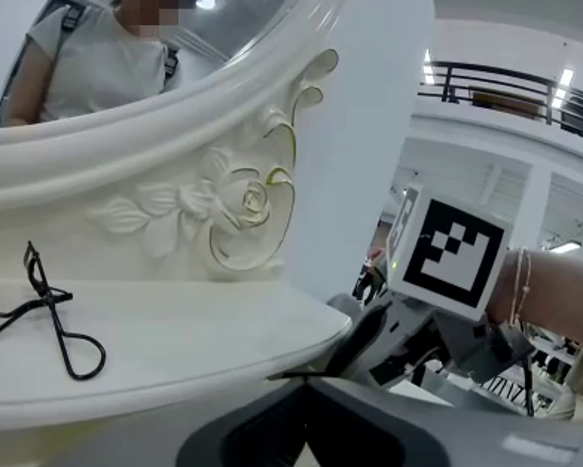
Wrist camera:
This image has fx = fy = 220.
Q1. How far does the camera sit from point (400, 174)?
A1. Roughly 376.7 cm.

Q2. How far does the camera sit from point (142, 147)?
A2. Roughly 14.8 cm.

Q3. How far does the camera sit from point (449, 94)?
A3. Roughly 242.6 cm.

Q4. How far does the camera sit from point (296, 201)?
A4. Roughly 34.9 cm.

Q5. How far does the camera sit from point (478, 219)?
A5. Roughly 11.1 cm.

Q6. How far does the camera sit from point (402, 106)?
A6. Roughly 61.9 cm.

